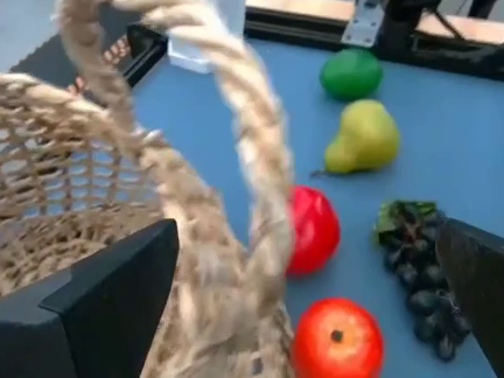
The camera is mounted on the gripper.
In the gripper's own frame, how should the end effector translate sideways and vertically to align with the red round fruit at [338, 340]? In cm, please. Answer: right: 4.0 / down: 15.5
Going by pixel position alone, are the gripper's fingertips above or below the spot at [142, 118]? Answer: below
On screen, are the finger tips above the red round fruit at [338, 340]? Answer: yes
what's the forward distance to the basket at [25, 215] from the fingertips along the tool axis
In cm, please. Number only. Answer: 24.9
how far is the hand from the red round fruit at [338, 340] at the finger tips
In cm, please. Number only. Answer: 20.1
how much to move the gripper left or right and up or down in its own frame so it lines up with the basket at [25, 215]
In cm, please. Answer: left: 26.3 / down: 11.7
